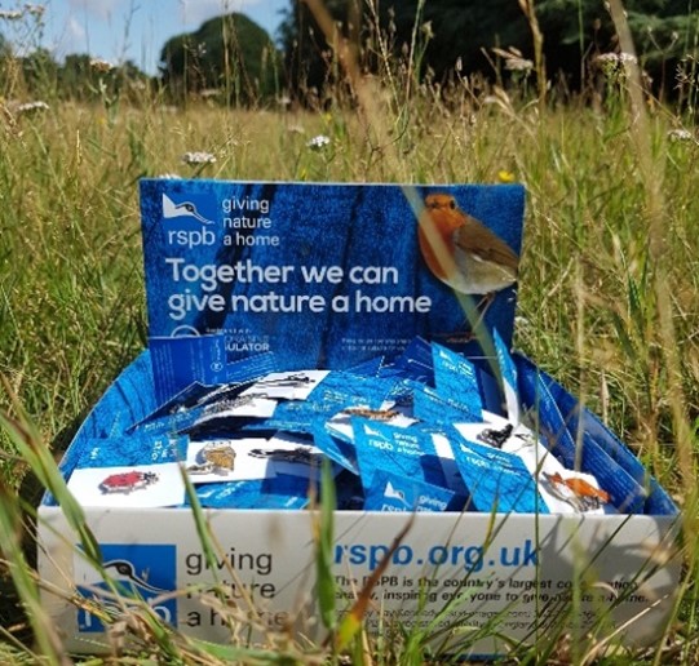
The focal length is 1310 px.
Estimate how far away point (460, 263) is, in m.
0.646
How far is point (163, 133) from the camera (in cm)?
97.6
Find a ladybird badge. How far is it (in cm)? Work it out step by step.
Location: (127, 482)
Edges: (100, 487), (158, 478)
Size in the image = √((158 - 100)² + (487 - 478)²) = 59 px
True size ≈ 2.3 cm
Depth = focal length · true size / size in the image = 1310 · 2.3 / 59 = 51.1 cm
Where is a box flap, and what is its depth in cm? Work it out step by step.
Location: (317, 270)
Edges: (146, 283), (516, 257)
Size in the image = √((516 - 146)² + (283 - 257)²) = 371 px
True size ≈ 18.3 cm
Depth = focal length · true size / size in the image = 1310 · 18.3 / 371 = 64.6 cm
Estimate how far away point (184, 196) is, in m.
0.630
